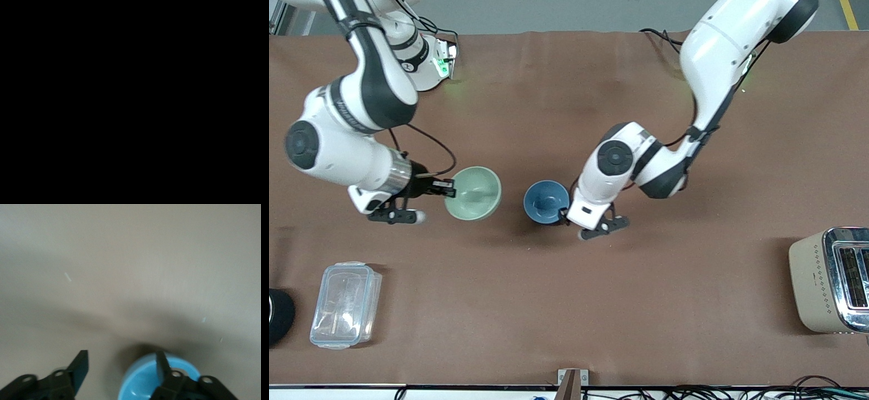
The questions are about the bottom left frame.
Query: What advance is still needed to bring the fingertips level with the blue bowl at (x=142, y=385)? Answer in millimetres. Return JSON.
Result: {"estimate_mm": 75}
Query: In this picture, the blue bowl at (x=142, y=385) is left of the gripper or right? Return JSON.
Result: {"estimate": "right"}
